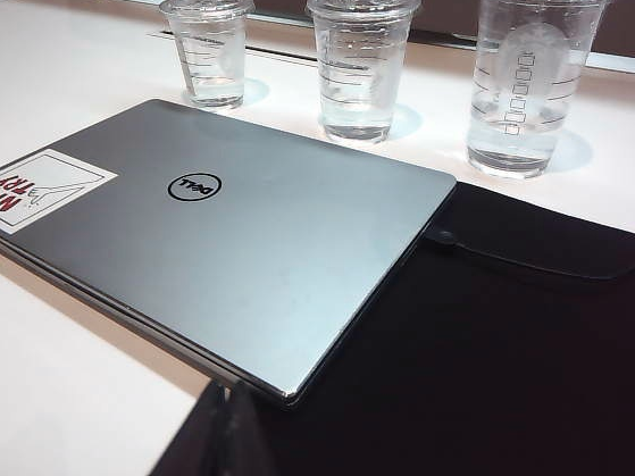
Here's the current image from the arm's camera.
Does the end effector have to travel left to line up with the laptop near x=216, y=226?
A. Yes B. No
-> A
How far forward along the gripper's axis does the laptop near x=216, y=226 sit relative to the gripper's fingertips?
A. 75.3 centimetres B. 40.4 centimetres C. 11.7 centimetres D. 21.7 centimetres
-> D
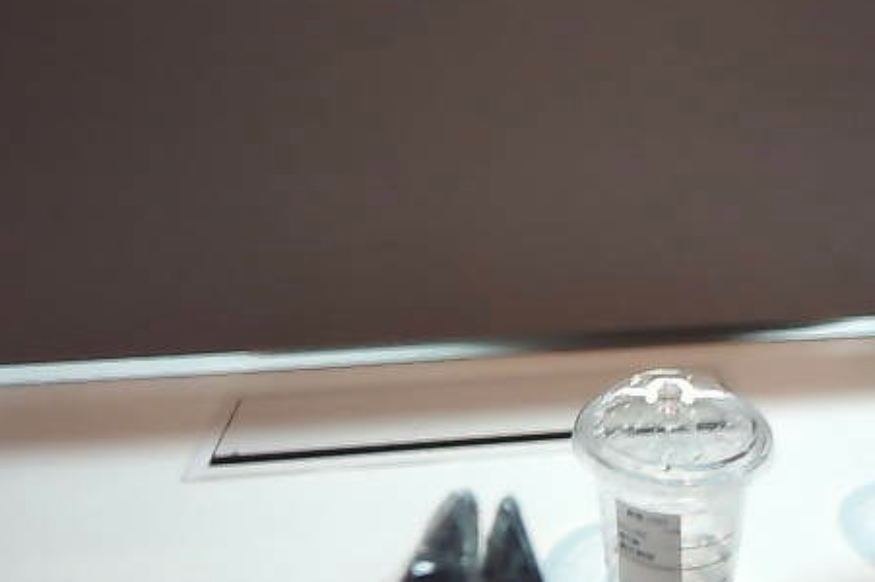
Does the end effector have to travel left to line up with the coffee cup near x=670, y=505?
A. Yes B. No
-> B
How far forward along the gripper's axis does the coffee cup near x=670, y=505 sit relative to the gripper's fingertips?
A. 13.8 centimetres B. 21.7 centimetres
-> B
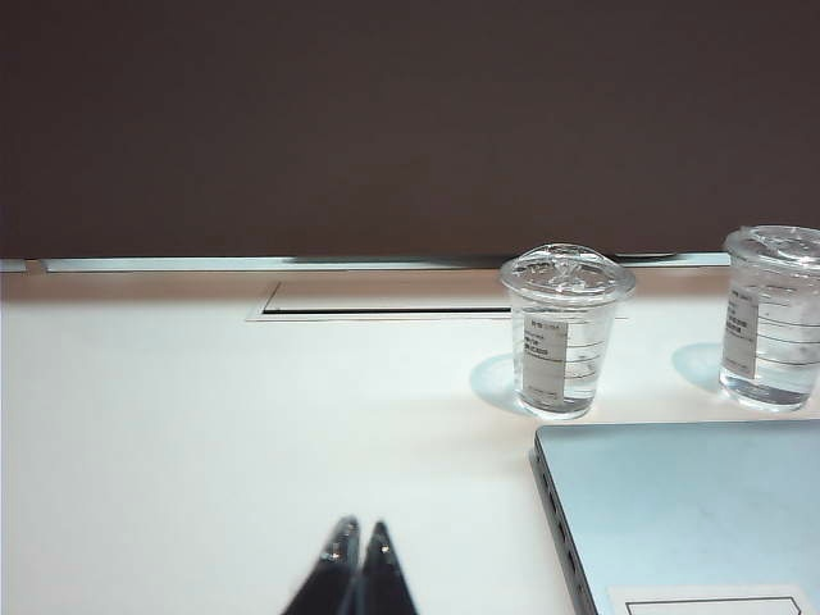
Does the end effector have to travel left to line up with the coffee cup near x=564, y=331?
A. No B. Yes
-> A
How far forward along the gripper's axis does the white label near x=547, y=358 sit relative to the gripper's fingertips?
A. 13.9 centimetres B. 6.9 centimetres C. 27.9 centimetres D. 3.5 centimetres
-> C
